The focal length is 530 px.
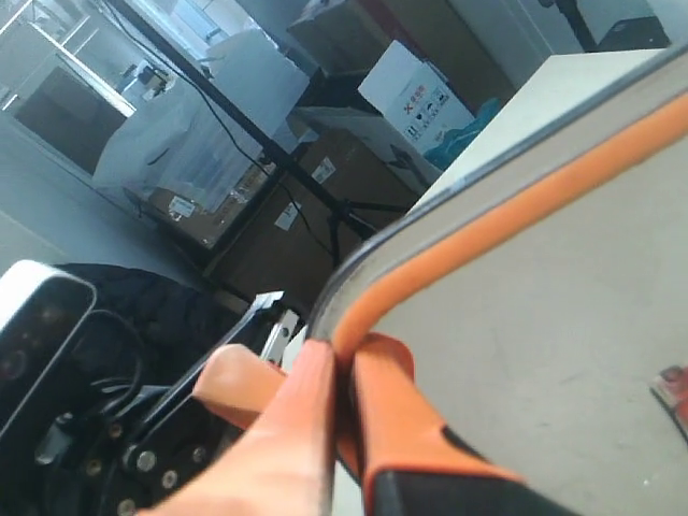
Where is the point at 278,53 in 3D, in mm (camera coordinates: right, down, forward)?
(-211, -600, 1769)

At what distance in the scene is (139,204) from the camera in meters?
1.688

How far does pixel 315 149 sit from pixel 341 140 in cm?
9.2

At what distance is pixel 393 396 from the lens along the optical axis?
3.43 inches

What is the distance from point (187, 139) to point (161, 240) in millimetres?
360

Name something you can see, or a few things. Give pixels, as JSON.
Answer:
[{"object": "lid", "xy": [538, 270]}]

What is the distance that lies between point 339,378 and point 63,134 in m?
2.071

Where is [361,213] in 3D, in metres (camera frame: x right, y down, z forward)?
(0.057, -0.060, 1.559)

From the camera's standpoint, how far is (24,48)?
192.0cm

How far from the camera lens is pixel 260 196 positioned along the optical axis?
1.614 meters

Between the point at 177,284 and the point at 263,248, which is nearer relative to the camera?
the point at 177,284

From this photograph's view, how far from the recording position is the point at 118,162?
169.7cm

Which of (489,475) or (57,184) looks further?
(57,184)

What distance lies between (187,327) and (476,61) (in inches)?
44.38

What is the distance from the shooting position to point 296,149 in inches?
67.92

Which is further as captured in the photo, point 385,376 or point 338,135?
point 338,135

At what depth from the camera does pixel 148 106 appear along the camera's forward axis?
168.2 centimetres

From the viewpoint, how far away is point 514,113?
2.734 feet
